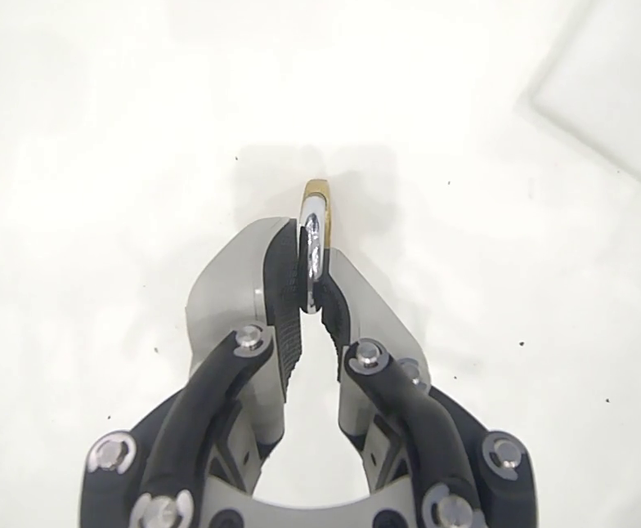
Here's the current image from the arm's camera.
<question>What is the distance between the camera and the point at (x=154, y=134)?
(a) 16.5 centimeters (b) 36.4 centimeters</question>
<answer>a</answer>
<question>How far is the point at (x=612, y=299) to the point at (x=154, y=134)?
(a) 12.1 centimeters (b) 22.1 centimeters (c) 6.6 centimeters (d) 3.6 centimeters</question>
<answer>b</answer>
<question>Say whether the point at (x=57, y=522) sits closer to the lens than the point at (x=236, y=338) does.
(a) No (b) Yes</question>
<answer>a</answer>
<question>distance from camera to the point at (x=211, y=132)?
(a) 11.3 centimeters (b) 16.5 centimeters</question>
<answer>b</answer>
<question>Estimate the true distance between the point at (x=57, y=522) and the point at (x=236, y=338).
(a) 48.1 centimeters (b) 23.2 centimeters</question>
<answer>b</answer>
